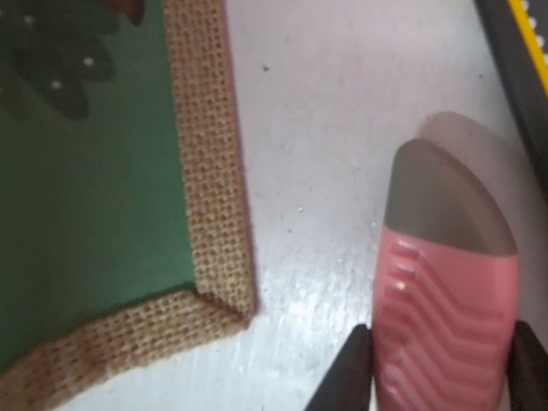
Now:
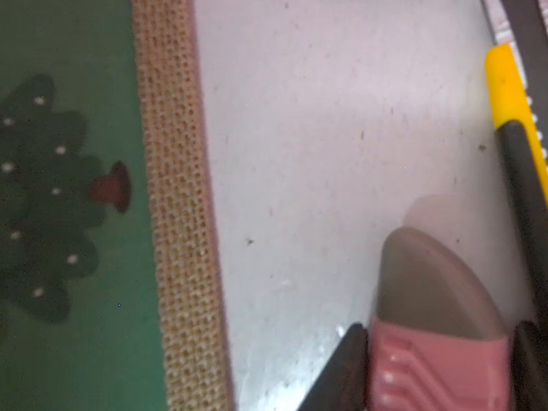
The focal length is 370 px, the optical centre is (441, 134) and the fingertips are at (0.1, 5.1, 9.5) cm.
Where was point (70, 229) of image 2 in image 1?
[84, 31]
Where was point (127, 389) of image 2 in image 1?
[148, 194]
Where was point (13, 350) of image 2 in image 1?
[36, 130]
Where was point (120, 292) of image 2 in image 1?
[137, 103]
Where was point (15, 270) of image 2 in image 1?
[30, 54]
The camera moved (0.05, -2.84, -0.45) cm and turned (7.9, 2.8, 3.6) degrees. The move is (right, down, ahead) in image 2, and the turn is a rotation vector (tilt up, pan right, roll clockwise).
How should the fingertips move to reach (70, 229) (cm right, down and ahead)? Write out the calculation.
Match in image 1: (84, 31)
Lens distortion: small, but non-square pixels can throw off triangulation
Estimated depth ≈ 9.2 cm
Right of the camera ≈ -9.2 cm
Down from the camera ≈ 2.2 cm
Offset = (right, down, depth) - fingertips = (-9.2, 2.2, 9.2) - (0.1, 5.1, 9.5) = (-9.3, -2.9, -0.3) cm
Between the fingers? no
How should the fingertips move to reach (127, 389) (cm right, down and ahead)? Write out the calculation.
Match in image 1: (148, 194)
Lens distortion: small, but non-square pixels can throw off triangulation
Estimated depth ≈ 9.5 cm
Right of the camera ≈ -8.1 cm
Down from the camera ≈ 6.1 cm
Offset = (right, down, depth) - fingertips = (-8.1, 6.1, 9.5) - (0.1, 5.1, 9.5) = (-8.2, 1.0, 0.0) cm
Between the fingers? no
